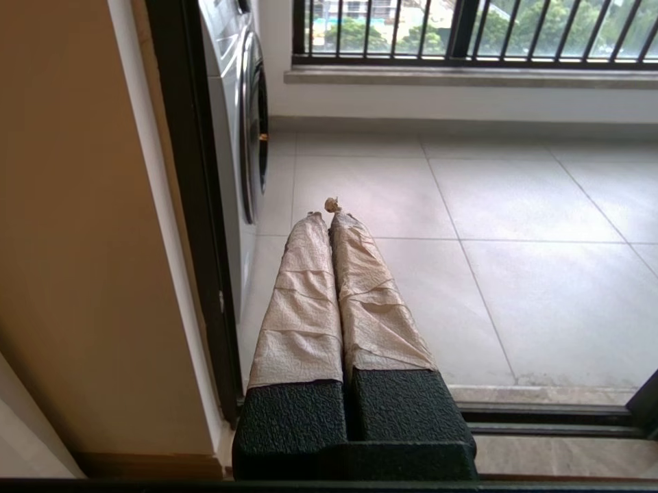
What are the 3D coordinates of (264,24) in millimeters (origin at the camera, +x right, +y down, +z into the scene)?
(-308, -1053, 2105)

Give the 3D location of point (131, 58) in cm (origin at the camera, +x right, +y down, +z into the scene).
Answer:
(-19.7, -18.8, 43.0)

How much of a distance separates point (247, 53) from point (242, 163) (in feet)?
0.854

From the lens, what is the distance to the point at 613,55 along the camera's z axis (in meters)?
2.369

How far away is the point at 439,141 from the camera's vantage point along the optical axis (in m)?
2.328

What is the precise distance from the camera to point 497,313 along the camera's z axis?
140.4cm

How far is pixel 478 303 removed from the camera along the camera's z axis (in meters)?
1.434

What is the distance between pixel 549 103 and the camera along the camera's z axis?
232.9cm

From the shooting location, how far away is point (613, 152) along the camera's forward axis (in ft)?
7.576

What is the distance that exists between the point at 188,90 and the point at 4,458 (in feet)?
2.042

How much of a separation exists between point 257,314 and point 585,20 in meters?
2.182

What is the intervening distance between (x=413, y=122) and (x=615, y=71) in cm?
99.8

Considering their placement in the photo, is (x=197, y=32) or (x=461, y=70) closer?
(x=197, y=32)

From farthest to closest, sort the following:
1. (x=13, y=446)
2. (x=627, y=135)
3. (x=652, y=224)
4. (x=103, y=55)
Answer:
(x=627, y=135) → (x=652, y=224) → (x=13, y=446) → (x=103, y=55)

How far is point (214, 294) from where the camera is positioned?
0.724 m

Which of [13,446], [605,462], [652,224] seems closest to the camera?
[13,446]

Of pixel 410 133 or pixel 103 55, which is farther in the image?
pixel 410 133

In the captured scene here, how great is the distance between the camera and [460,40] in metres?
2.314

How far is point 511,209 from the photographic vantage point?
1.869 metres

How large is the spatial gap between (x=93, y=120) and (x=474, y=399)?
104.2cm

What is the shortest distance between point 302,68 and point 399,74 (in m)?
0.489

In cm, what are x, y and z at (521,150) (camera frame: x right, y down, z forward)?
(93.5, -46.8, 227.6)
